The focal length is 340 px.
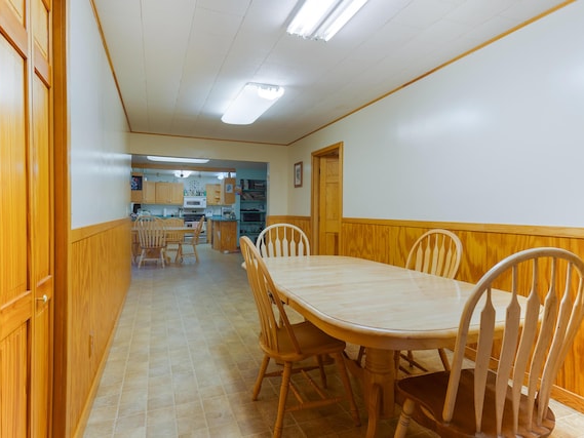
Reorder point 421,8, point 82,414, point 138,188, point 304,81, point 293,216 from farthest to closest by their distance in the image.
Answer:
point 138,188 > point 293,216 > point 304,81 > point 421,8 > point 82,414

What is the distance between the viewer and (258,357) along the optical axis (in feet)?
7.80

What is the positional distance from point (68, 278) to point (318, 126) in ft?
12.8

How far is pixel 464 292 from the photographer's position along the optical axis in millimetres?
1439

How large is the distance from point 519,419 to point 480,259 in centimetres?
153

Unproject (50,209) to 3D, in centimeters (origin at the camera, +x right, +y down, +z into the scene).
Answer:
(-89, -3, 128)

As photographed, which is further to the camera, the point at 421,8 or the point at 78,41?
the point at 421,8

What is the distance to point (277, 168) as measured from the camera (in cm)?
594

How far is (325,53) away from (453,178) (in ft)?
4.49

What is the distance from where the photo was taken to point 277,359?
1.49 m

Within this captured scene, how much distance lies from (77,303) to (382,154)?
2.89 metres

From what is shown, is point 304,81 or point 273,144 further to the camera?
point 273,144

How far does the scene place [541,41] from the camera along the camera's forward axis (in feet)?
6.46

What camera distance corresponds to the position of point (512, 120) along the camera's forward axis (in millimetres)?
2133

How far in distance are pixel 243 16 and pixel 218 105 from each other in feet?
5.99

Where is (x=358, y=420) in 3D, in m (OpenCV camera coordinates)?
(0.33, 0.98, 1.62)

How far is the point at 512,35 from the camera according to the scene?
2.13m

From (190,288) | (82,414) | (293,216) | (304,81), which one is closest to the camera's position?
(82,414)

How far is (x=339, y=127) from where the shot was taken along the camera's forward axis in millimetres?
4322

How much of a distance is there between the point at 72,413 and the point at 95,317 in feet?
2.13

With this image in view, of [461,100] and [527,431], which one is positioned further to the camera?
[461,100]

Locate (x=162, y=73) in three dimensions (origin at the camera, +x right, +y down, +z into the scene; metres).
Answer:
(-1.11, -1.26, 2.95)

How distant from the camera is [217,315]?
330 cm
